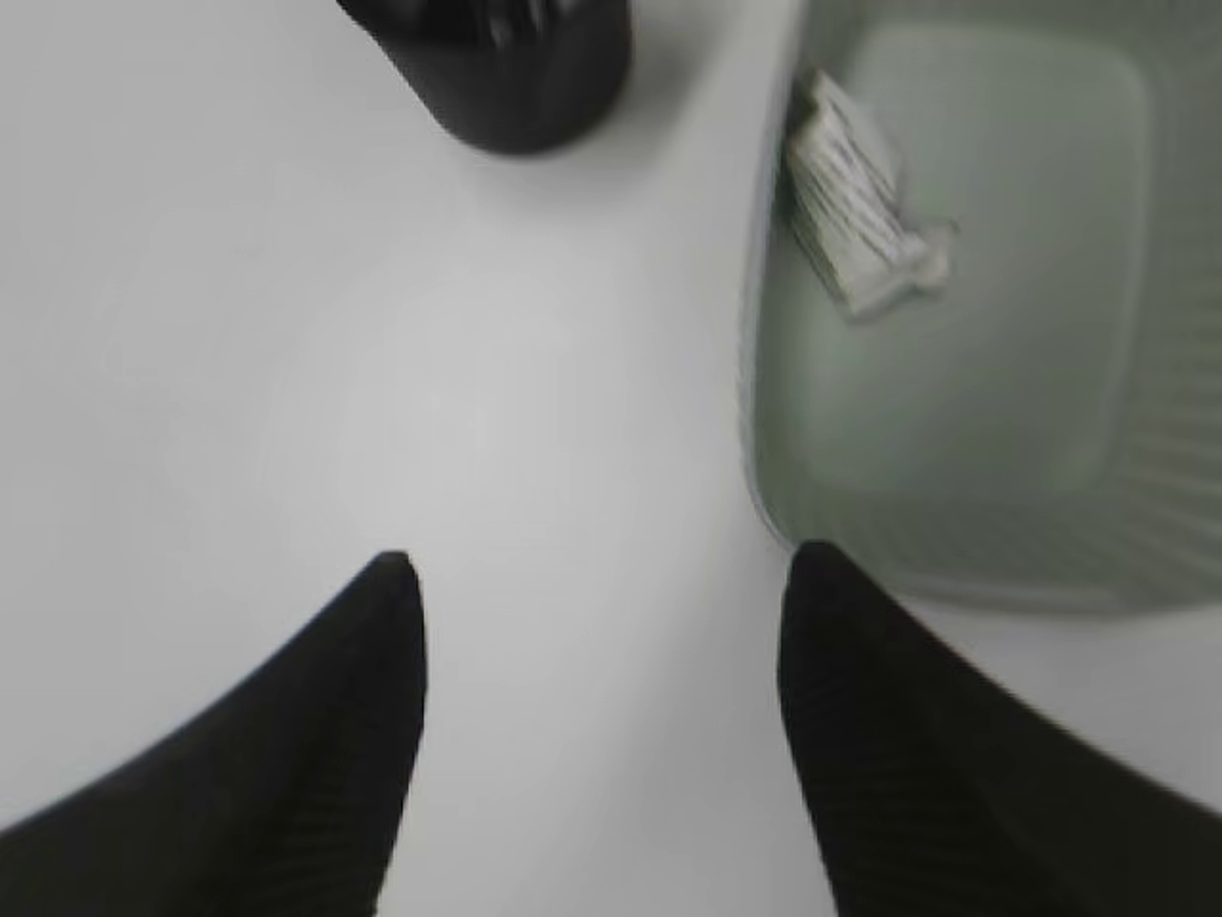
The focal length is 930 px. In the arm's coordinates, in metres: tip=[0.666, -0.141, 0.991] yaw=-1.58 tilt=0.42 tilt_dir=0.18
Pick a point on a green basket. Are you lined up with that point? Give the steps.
Green basket: at (955, 409)
Spot straight below the gripper: (644, 485)
Offset right in the image ≈ 0.105 m
Offset up in the image ≈ 0.026 m
Image right, in the arm's axes = (cos(yaw), sin(yaw)) = (cos(-1.58), sin(-1.58)) = (-0.009, -1.000)
Image up, in the arm's axes = (-sin(yaw), cos(yaw)) = (1.000, -0.009)
Move = offset right × image right + offset up × image up = 0.105 × (-0.009, -1.000) + 0.026 × (1.000, -0.009) = (0.025, -0.105) m
Goal = tip + move = (0.666, -0.141) + (0.025, -0.105) = (0.691, -0.246) m
Length of the move = √(0.025² + (-0.105)²) = 0.108 m
Lined up (within 0.02 m)? 0.108 ≥ 0.02, so no
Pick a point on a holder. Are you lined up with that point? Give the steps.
Holder: at (506, 65)
Spot straight below the gripper: (644, 485)
Offset right in the image ≈ -0.035 m
Offset up in the image ≈ 0.119 m
Image right, in the arm's axes = (cos(yaw), sin(yaw)) = (cos(-1.58), sin(-1.58)) = (-0.009, -1.000)
Image up, in the arm's axes = (-sin(yaw), cos(yaw)) = (1.000, -0.009)
Move = offset right × image right + offset up × image up = -0.035 × (-0.009, -1.000) + 0.119 × (1.000, -0.009) = (0.119, 0.034) m
Goal = tip + move = (0.666, -0.141) + (0.119, 0.034) = (0.785, -0.107) m
Length of the move = √(0.119² + 0.034²) = 0.124 m
Lined up (within 0.02 m)? 0.124 ≥ 0.02, so no
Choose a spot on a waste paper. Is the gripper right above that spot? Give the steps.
Waste paper: at (858, 191)
Spot straight below the gripper: (644, 485)
Offset right in the image ≈ 0.065 m
Offset up in the image ≈ 0.091 m
Image right, in the arm's axes = (cos(yaw), sin(yaw)) = (cos(-1.58), sin(-1.58)) = (-0.009, -1.000)
Image up, in the arm's axes = (-sin(yaw), cos(yaw)) = (1.000, -0.009)
Move = offset right × image right + offset up × image up = 0.065 × (-0.009, -1.000) + 0.091 × (1.000, -0.009) = (0.090, -0.066) m
Goal = tip + move = (0.666, -0.141) + (0.090, -0.066) = (0.756, -0.207) m
Length of the move = √(0.090² + (-0.066)²) = 0.112 m
Lined up (within 0.02 m)? 0.112 ≥ 0.02, so no
